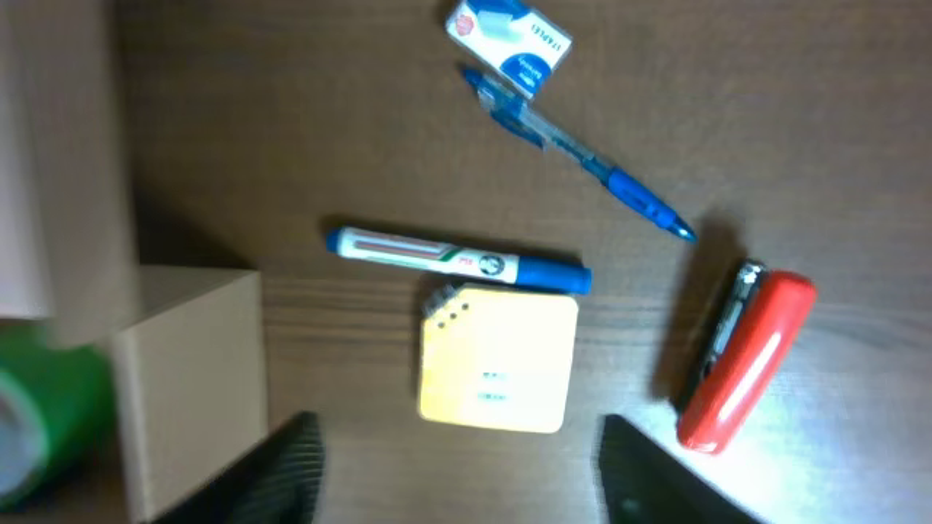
**Question:** Which appears later when sweeping across the photo from right to left, the green tape roll or the notepad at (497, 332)?
**Answer:** the green tape roll

**Question:** To push the notepad away from the green tape roll, which side of the notepad does my hand go on, left or right, from the camera's view?
**Answer:** left

